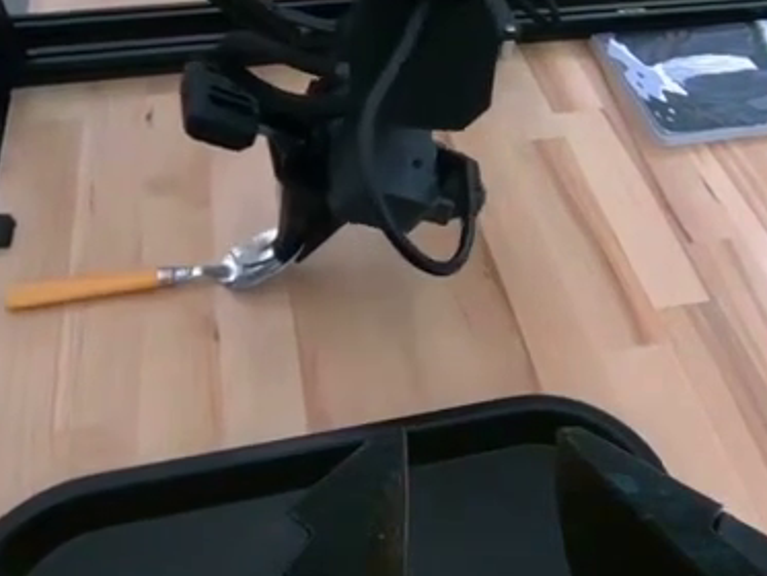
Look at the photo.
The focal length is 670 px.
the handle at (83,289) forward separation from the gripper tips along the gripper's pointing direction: 12.1 inches
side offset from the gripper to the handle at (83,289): left: 9.1 inches
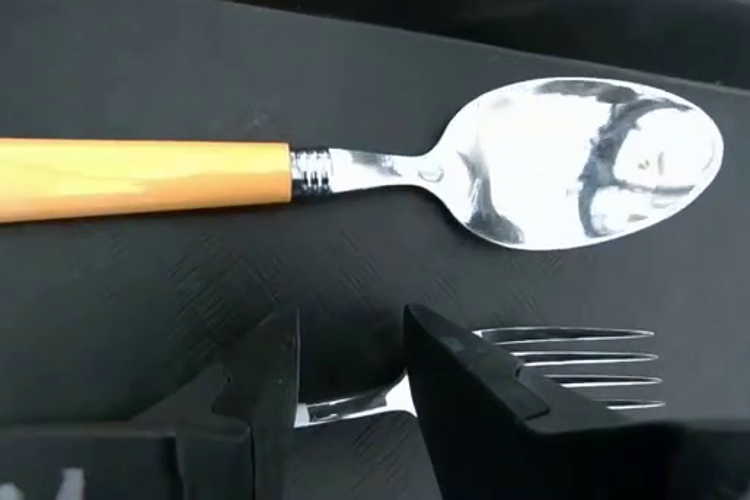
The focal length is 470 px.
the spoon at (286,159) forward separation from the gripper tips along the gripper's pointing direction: 0.3 inches
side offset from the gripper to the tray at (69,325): left: 2.5 inches
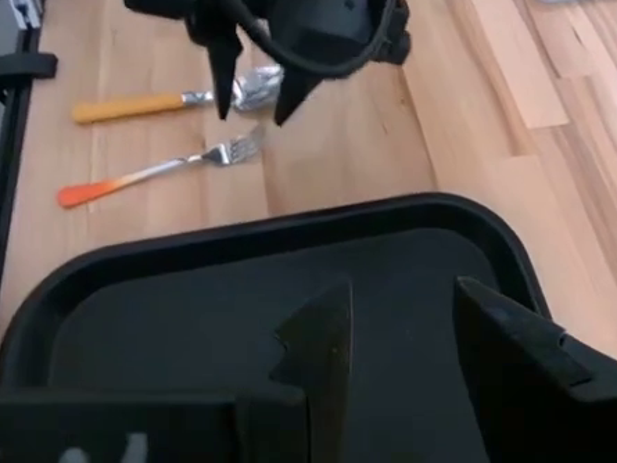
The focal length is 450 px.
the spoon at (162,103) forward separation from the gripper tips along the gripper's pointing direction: 11.9 inches
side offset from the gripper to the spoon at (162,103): left: 7.5 inches
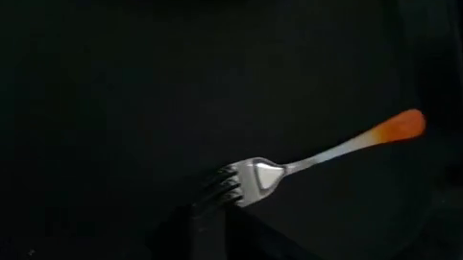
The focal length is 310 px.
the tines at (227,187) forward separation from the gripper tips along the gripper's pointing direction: 1.4 inches
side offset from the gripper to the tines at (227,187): right: 0.3 inches
